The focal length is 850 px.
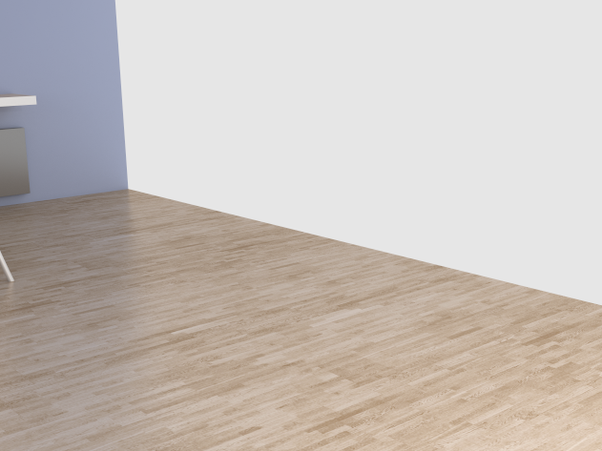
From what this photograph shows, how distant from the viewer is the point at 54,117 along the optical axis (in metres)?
6.73

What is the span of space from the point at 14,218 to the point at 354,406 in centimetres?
401

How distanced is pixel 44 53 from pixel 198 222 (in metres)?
2.01

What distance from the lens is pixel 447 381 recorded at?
2.94 metres

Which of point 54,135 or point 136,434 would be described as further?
point 54,135

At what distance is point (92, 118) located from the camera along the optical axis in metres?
6.92

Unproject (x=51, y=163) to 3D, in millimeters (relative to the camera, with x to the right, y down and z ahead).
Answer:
(-1949, -488, 6770)

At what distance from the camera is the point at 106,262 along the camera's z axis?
4.76 m

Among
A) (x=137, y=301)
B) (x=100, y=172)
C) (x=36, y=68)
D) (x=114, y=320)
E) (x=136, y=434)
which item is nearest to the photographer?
(x=136, y=434)

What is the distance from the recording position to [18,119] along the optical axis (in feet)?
21.5

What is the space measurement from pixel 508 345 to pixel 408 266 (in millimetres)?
1247

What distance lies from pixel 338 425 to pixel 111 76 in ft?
16.3

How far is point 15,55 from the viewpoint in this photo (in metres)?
6.47

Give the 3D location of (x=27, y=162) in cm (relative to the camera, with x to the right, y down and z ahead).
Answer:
(-208, -48, 657)

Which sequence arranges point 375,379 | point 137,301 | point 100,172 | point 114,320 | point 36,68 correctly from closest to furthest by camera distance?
1. point 375,379
2. point 114,320
3. point 137,301
4. point 36,68
5. point 100,172

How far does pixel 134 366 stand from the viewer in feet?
10.5

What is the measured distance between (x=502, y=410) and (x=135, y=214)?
12.9 ft

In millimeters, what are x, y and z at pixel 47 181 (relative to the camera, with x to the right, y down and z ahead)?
(-1984, -346, 6769)

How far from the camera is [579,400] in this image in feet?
8.97

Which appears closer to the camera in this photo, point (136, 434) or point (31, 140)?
point (136, 434)

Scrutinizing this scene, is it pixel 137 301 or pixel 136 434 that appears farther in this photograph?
pixel 137 301

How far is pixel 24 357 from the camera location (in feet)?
11.0

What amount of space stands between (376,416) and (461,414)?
10.6 inches
